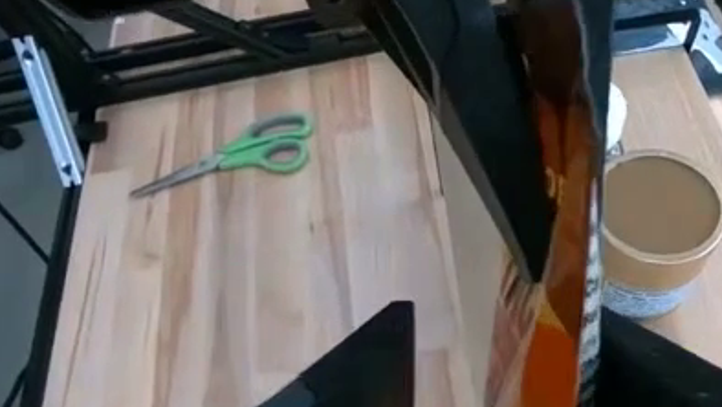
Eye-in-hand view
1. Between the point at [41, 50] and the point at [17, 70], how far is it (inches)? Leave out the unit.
5.2
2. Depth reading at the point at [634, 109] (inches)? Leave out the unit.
15.8
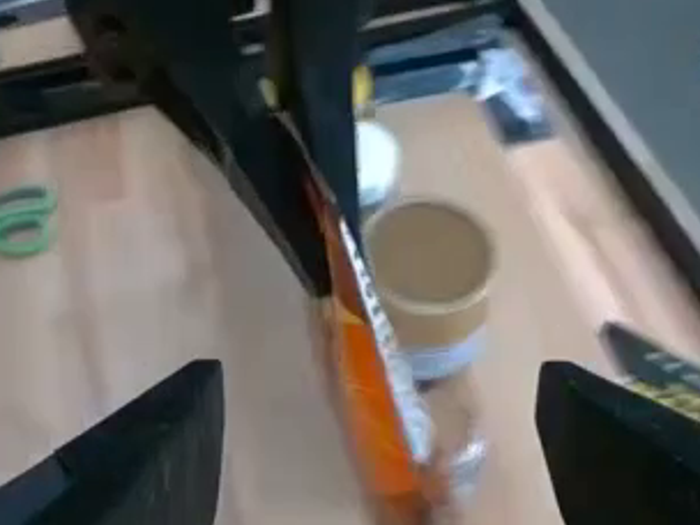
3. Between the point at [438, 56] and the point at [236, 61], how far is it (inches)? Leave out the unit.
24.1
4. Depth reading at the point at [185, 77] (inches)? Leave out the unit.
6.0
